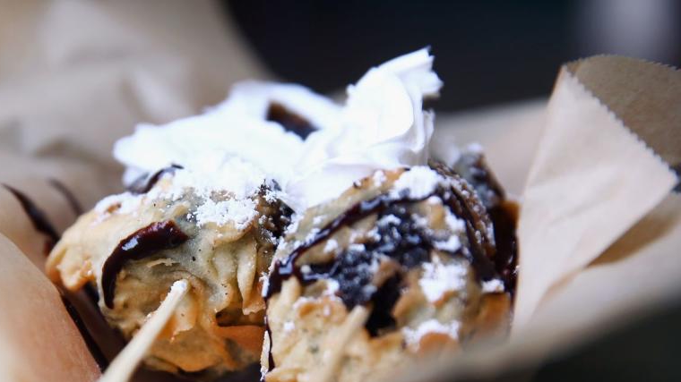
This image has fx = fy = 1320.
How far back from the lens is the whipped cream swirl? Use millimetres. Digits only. 300
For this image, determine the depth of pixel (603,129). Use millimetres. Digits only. 268
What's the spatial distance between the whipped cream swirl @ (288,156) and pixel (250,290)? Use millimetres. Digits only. 40
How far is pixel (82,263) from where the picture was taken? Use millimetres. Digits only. 293
